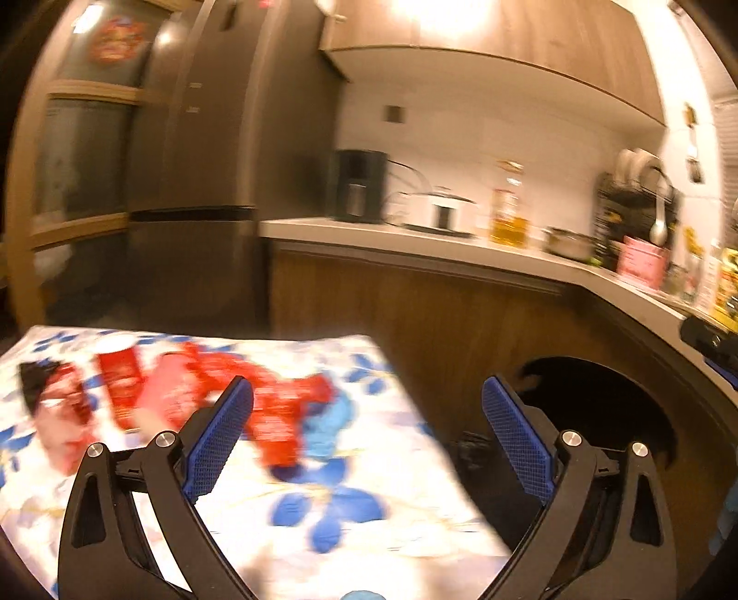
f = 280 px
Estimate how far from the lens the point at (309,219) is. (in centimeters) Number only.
98.8

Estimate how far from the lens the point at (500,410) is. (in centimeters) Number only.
9.1

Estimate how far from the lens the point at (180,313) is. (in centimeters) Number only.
87.9

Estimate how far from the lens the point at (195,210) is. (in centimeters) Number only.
74.0

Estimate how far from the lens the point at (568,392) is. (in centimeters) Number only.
30.3

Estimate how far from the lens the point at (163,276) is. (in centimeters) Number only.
85.5

